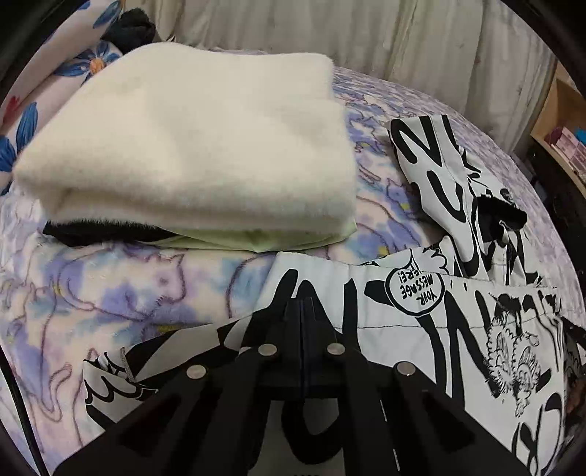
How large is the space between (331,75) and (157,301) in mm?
264

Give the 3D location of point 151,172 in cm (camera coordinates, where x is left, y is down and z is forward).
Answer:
(7.9, -4.3, 10.4)

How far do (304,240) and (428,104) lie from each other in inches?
34.33

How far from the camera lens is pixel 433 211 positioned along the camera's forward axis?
186mm

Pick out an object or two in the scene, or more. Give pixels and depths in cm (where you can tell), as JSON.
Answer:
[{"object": "folded cream blanket", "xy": [198, 147], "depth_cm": 11.2}, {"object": "floral pillow", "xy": [33, 110]}, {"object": "large black-and-white graphic-print garment", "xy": [458, 330], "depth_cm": 11.9}]

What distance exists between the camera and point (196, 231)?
0.138 metres

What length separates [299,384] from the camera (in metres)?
0.062

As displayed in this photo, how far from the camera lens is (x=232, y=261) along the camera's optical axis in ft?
0.488

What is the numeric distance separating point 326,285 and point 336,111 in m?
0.123

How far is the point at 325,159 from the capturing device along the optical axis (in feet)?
0.398

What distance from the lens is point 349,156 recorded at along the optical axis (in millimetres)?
126

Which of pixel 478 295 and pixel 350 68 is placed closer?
pixel 478 295

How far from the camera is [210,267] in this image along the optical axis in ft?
0.473

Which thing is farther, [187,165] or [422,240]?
[422,240]

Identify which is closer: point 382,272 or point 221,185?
point 221,185

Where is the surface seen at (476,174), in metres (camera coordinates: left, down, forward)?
(-0.312, -0.126, 0.271)

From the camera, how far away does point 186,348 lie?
0.317ft

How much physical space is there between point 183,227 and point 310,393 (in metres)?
0.120
